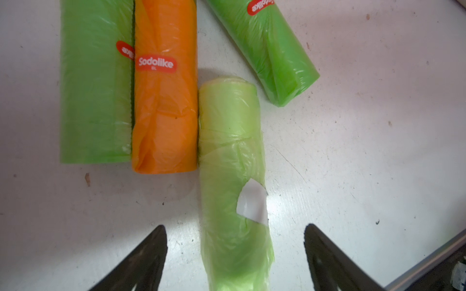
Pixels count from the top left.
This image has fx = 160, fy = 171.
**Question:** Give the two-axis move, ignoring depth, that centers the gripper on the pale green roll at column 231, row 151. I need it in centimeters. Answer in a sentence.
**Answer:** Aiming the tool tip at the pale green roll at column 231, row 151 without moving forward requires 0.1 centimetres left and 3.4 centimetres up.

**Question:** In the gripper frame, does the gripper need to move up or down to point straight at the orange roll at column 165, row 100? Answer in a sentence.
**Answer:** To aim directly at the orange roll at column 165, row 100, the end effector must shift, in its own frame, up.

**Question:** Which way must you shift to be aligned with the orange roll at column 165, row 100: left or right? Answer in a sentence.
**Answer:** To center on the orange roll at column 165, row 100, the arm must translate left.

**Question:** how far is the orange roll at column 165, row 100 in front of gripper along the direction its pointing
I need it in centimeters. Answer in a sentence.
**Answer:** In the pointing direction, the distance still to close between the jaws and the orange roll at column 165, row 100 is 4.4 centimetres.

